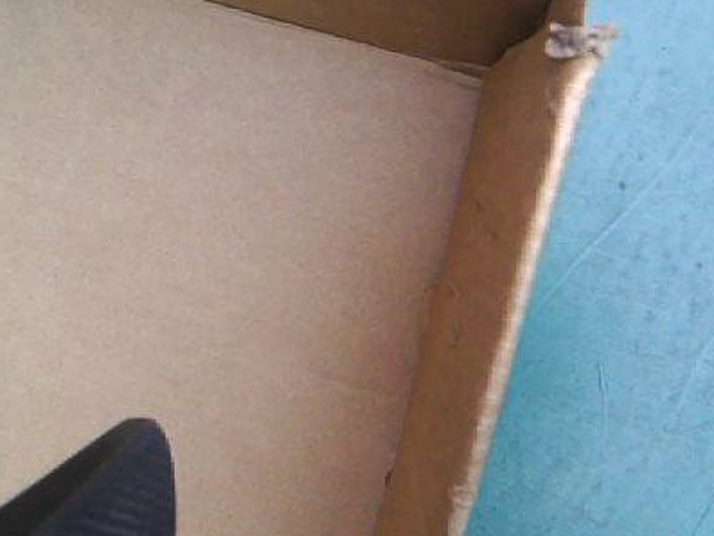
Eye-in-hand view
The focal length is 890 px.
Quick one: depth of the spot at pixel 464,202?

229 millimetres

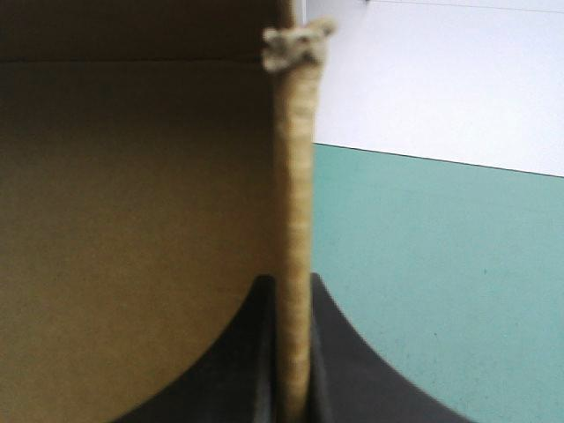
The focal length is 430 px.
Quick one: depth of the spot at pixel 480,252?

458 millimetres

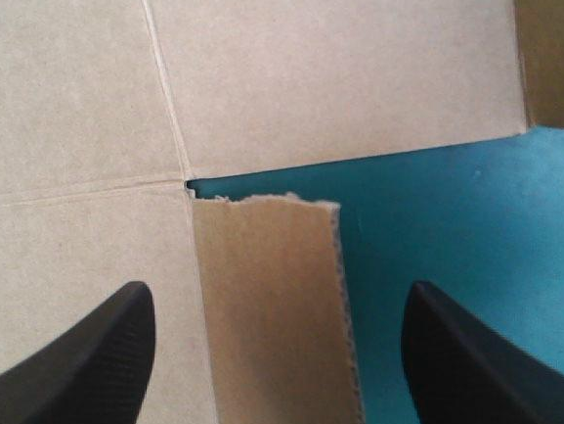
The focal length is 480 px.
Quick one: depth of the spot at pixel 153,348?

122 millimetres

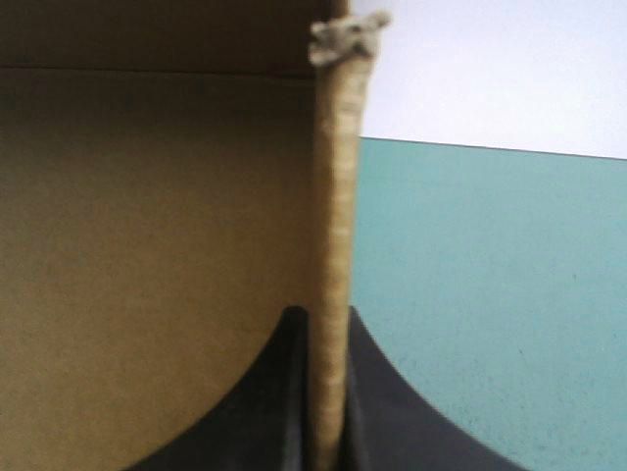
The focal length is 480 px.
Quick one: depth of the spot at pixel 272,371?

87 millimetres

